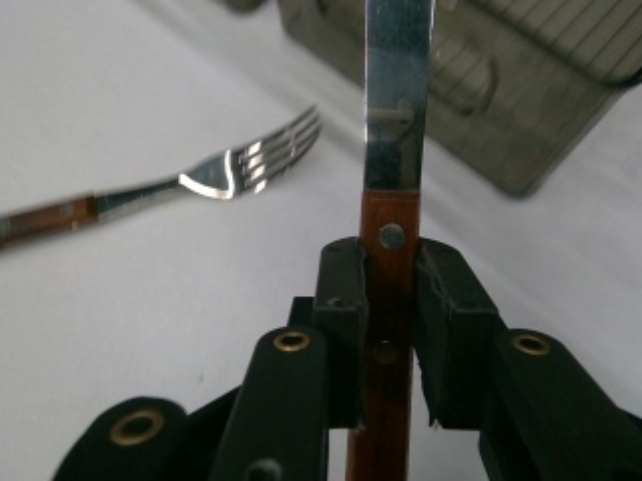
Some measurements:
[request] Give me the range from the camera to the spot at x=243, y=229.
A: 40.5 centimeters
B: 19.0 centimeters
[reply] B
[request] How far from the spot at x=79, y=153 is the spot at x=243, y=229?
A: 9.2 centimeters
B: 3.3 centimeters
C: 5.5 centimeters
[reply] A
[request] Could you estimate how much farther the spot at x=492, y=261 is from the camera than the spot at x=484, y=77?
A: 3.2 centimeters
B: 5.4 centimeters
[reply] A
